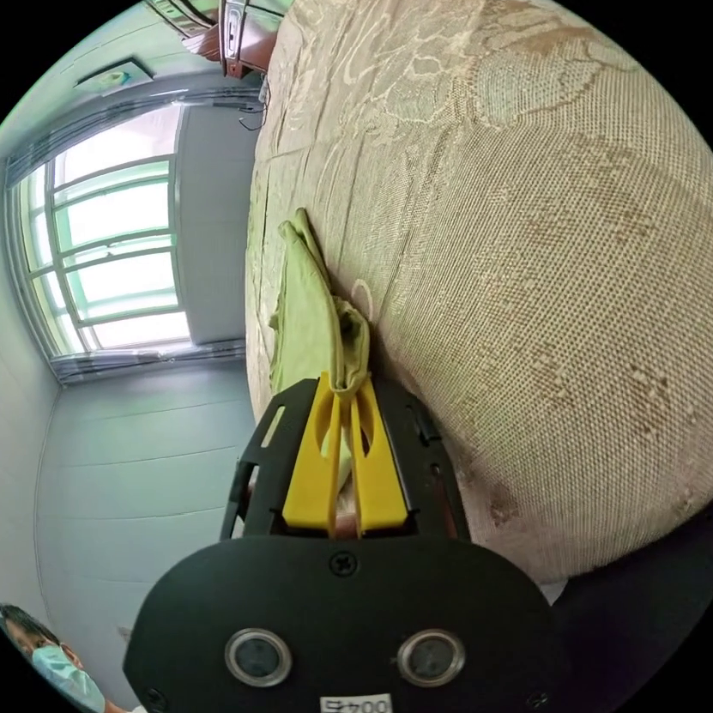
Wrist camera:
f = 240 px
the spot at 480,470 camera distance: 0.3 ft
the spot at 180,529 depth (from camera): 4.4 ft
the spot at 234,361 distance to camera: 9.4 ft
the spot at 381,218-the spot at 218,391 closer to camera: the spot at 381,218
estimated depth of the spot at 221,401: 7.9 ft
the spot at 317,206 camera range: 0.9 ft
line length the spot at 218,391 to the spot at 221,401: 0.5 ft
